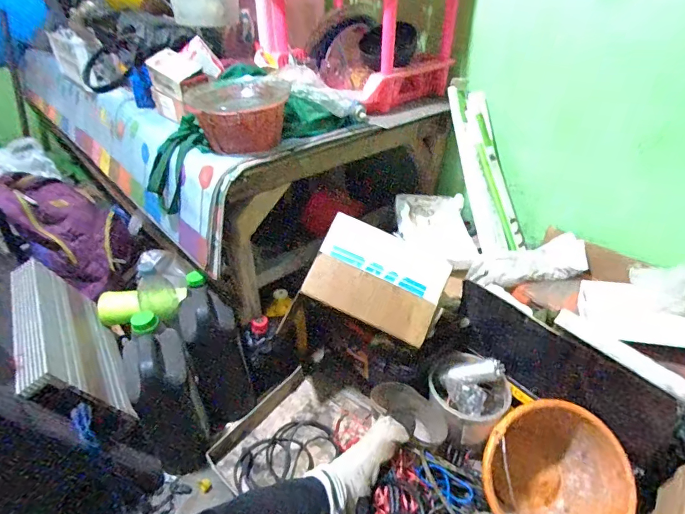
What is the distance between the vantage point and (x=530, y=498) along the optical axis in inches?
32.31

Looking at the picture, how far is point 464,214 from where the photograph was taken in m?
1.15

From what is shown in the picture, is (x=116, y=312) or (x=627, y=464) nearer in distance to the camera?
(x=627, y=464)

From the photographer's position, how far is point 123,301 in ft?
3.32

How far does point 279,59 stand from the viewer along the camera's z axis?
1147 millimetres

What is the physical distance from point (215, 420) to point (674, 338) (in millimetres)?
968

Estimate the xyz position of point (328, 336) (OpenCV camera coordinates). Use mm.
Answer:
(-37, 211, 1066)

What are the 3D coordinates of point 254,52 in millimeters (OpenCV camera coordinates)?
(-261, -603, 1186)

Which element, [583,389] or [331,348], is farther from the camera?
[331,348]

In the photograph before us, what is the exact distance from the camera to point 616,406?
72.3 cm

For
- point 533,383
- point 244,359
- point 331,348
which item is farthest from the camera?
point 331,348

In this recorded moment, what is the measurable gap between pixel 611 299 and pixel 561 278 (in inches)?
5.90

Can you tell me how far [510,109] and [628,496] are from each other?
2.904ft

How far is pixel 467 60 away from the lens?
3.486 feet

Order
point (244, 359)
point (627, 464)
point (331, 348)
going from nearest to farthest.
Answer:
point (627, 464)
point (244, 359)
point (331, 348)

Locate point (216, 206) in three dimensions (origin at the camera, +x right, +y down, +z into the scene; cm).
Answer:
(-24.1, -9.6, 77.0)

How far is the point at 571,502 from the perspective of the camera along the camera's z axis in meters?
0.77

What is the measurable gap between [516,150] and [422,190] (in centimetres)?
27.4

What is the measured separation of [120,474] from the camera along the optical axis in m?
0.82

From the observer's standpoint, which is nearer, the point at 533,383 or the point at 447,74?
the point at 533,383

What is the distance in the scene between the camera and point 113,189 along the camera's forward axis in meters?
1.35

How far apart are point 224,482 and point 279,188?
0.65 metres

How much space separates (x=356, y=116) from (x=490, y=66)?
411 millimetres
